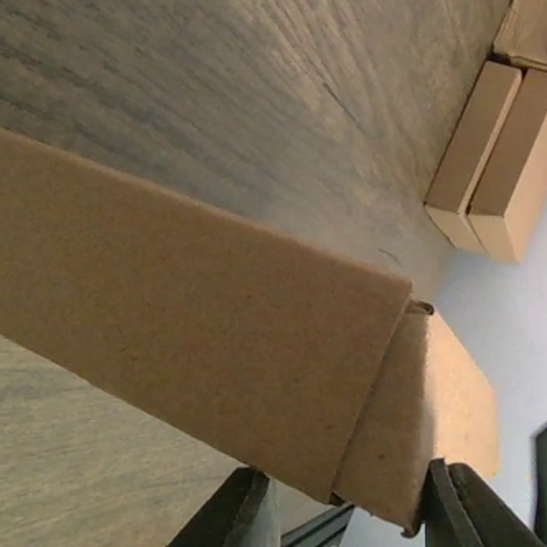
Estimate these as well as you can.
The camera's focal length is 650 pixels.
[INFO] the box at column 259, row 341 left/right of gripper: left
